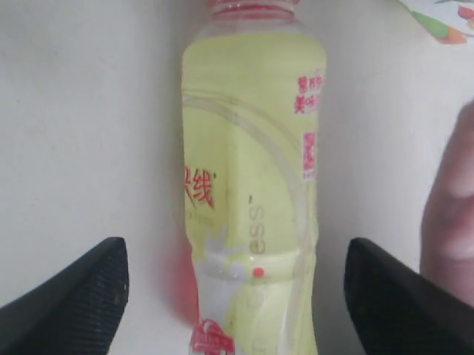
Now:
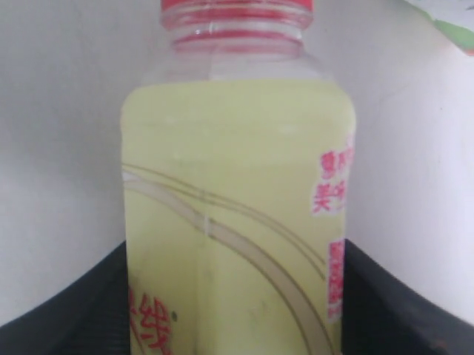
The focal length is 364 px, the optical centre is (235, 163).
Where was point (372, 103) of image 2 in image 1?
[360, 78]
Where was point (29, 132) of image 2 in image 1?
[95, 78]
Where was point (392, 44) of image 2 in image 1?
[379, 31]
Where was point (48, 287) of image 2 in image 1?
[101, 198]
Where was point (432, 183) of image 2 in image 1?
[407, 149]
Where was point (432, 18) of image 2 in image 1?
[410, 10]
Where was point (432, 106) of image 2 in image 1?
[410, 84]
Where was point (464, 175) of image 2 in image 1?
[435, 145]
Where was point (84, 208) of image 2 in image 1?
[131, 141]
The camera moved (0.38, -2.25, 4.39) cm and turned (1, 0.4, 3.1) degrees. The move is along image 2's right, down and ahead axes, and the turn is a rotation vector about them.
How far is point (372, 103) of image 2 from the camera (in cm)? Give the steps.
Same point in image 1: (360, 78)
Lens distortion: small
Corrected for the turn = (360, 78) rotated by (-1, -0.4, -3.1) degrees = (352, 78)
Disparity in y = 78 - 103 = -25 px
Pixels from centre = 78 - 163 = -85 px
Depth = (focal length * move down - pixels from centre * move ahead) / disparity = (364 * (-2.25) - (-85) * 4.39) / (-25) = (-819 - (-373.15)) / (-25) = -445.85 / (-25) = 17.8 cm
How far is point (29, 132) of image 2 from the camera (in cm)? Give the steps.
Same point in image 1: (95, 78)
Lens distortion: small
Corrected for the turn = (95, 78) rotated by (-1, -0.4, -3.1) degrees = (88, 92)
Disparity in x = 88 - 29 = 59 px
Pixels from centre = 88 - 235 = -147 px
Depth = (focal length * move right - pixels from centre * move ahead) / disparity = (364 * 0.38 - (-147) * 4.39) / 59 = (138.32 - (-645.33)) / 59 = 783.65 / 59 = 13.3 cm
